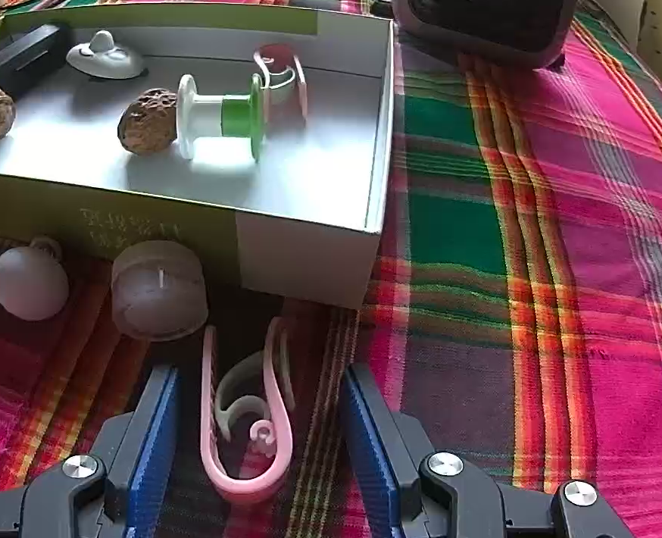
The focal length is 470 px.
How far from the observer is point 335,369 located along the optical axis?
132 mm

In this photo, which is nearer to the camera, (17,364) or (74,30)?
(17,364)

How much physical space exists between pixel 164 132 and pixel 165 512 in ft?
0.44

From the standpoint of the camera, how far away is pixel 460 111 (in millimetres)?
224

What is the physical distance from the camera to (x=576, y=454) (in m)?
0.12

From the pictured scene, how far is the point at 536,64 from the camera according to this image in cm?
25.5

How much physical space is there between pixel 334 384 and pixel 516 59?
0.24 meters

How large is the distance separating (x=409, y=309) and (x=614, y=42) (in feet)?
1.35

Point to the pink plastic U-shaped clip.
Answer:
(245, 426)

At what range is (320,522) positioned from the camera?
0.347 ft

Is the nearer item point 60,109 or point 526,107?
point 60,109

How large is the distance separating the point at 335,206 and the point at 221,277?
0.05 metres

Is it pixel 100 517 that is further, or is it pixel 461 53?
pixel 461 53

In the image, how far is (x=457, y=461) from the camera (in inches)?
3.25

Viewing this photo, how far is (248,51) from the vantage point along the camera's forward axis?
0.738 feet

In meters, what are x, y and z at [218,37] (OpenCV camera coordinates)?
(-0.056, -0.123, 0.220)

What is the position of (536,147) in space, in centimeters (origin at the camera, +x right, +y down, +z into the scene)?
(10.5, -5.9, 21.3)

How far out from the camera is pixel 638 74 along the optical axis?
0.32 m
